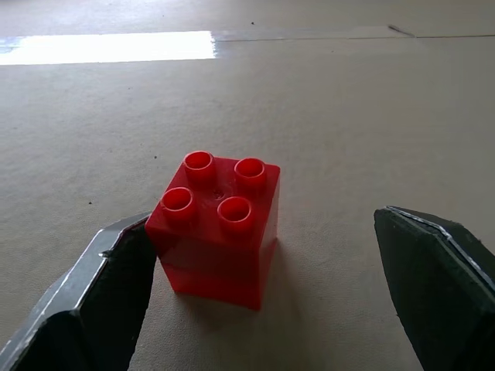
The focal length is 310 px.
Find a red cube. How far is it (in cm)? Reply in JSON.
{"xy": [210, 227], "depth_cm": 8.0}
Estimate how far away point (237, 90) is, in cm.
19.9
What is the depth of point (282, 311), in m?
0.103
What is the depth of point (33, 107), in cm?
19.9
